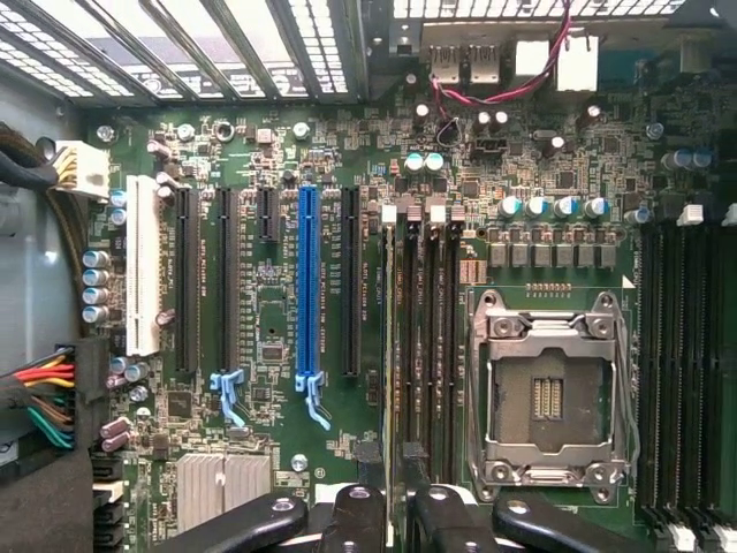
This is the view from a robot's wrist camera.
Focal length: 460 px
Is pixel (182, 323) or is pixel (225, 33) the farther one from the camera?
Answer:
pixel (182, 323)
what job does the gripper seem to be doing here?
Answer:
it looks like it's putting a memory stick into a slot on the board, or taking one out.
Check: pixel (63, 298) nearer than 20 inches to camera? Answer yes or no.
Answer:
yes
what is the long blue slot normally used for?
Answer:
it's used for plugging in an expansion card, like a graphics card.
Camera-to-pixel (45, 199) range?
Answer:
8.3 inches
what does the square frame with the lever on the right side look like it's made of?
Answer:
shiny silver metal
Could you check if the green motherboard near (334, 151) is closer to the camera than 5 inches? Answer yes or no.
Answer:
no
